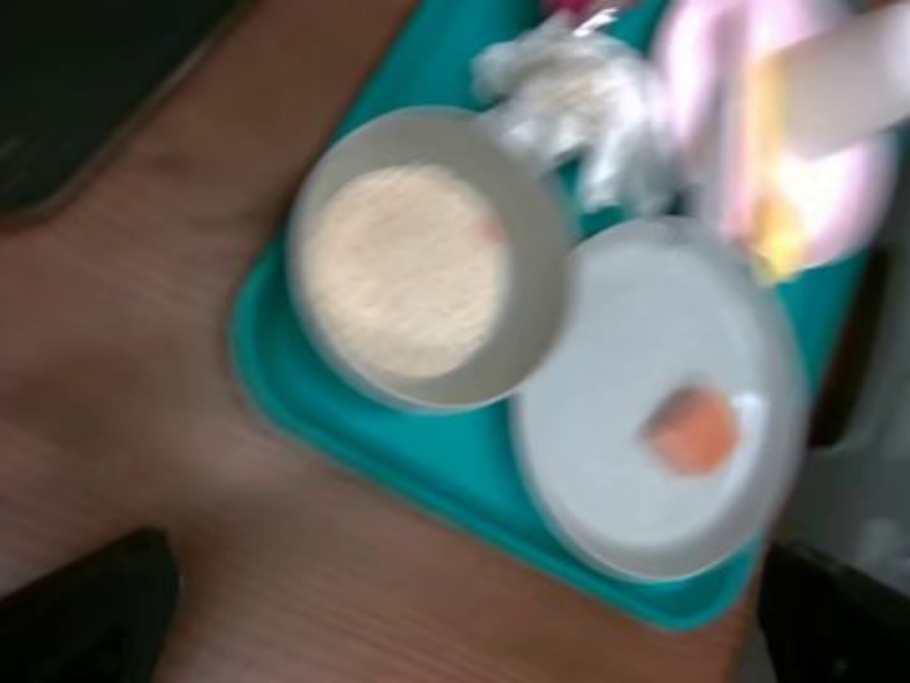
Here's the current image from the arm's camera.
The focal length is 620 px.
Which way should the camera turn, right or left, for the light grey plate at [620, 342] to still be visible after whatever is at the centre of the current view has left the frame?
right
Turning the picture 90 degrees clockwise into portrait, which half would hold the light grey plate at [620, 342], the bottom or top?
bottom
